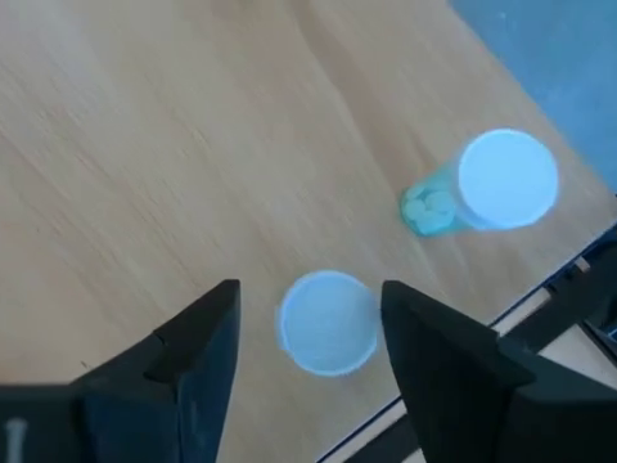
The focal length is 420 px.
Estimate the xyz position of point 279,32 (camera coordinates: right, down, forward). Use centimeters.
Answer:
(-1.2, -8.3, 16.9)

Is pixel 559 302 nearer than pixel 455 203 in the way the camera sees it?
No

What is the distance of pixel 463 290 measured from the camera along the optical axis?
166mm

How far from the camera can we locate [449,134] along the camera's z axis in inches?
6.71

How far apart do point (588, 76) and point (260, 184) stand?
1.152 metres

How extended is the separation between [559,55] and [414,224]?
1.101 metres

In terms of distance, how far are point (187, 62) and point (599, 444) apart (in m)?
0.173

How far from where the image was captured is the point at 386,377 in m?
0.161

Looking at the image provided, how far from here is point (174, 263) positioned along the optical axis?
6.32 inches

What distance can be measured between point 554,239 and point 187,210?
14.7 cm

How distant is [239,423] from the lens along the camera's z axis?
0.157m

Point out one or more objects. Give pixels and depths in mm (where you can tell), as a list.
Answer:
- white-capped bottle [328, 322]
- shelf [94, 143]: 162 mm
- pale green bottle [487, 187]: 111 mm

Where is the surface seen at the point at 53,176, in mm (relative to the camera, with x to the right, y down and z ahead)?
(-106, -23, 160)

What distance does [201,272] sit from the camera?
0.161m

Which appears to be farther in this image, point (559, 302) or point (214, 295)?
point (559, 302)

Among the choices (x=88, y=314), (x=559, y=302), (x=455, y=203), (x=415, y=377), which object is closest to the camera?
(x=415, y=377)

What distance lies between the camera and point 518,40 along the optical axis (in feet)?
3.316

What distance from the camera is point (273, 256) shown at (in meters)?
0.163
